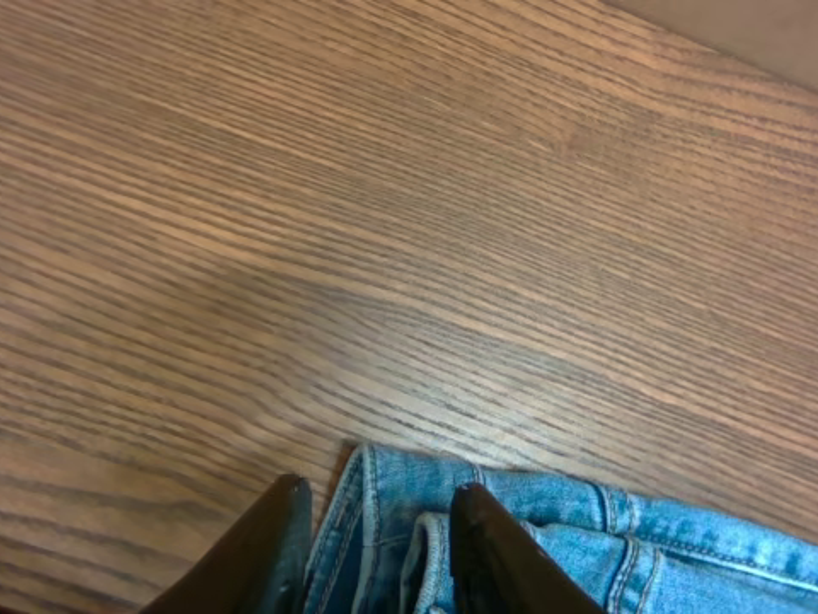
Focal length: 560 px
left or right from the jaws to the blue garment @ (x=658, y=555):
right
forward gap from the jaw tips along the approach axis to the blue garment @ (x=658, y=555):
5 centimeters
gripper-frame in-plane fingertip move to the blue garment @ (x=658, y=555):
right by 9 centimeters, then down by 8 centimeters
